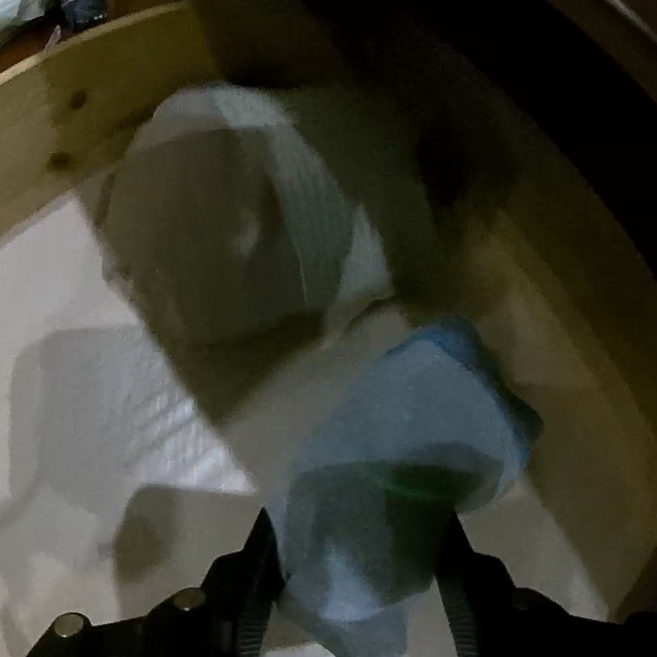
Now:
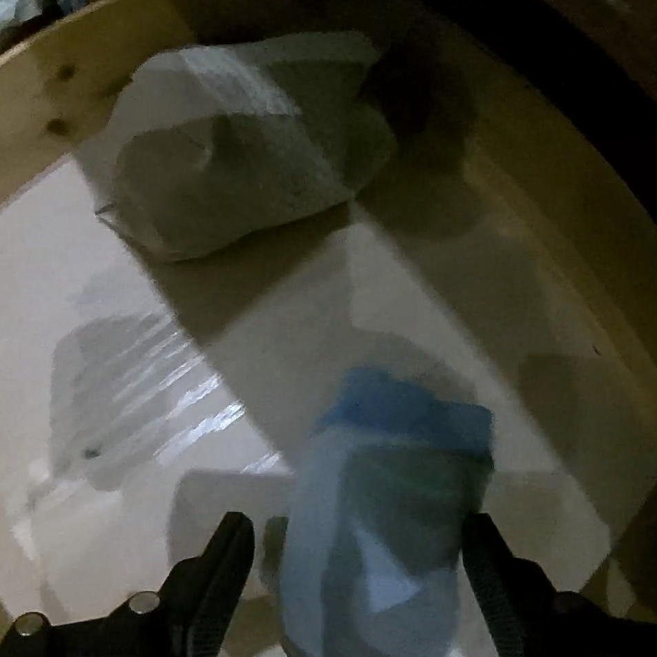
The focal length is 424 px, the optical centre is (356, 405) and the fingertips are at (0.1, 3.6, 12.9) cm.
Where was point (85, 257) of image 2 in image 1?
[82, 308]
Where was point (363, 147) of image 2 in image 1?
[401, 226]
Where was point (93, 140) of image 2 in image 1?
[100, 178]
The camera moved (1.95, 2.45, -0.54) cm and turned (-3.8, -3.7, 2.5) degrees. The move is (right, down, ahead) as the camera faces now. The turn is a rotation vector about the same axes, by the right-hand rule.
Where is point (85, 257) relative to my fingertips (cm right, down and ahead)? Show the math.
Match in image 1: (82, 308)
Lens distortion: too large to triangulate
Estimated depth ≈ 14.7 cm
Right of the camera ≈ -11.7 cm
Down from the camera ≈ -6.4 cm
From the fingertips = (right, down, depth) − fingertips = (-11.7, -6.4, 14.7) − (0.1, 3.6, 12.9) = (-11.8, -10.0, 1.8) cm
Would closing now pinch that exact spot? no
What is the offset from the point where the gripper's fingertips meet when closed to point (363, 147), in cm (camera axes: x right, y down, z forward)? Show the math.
Match in image 1: (401, 226)
Lens distortion: large, but it has little effect on this depth
Without the rotation = (401, 226) rotated by (3.8, 3.7, -2.5) degrees = (422, 188)
Parallax in x = 422 − 363 = 59 px
Pixels from centre = 422 − 356 = 66 px
Depth = (focal length × move right − pixels from centre × move ahead) / parallax = (424 × 1.95 − 66 × (-0.54)) / 59 = (826.8 − (-35.64)) / 59 = 862.44 / 59 = 14.6 cm
Right of the camera ≈ 0.3 cm
Down from the camera ≈ -10.3 cm
From the fingertips = (right, down, depth) − fingertips = (0.3, -10.3, 14.6) − (0.1, 3.6, 12.9) = (0.2, -13.9, 1.7) cm
Would closing now pinch that exact spot? no
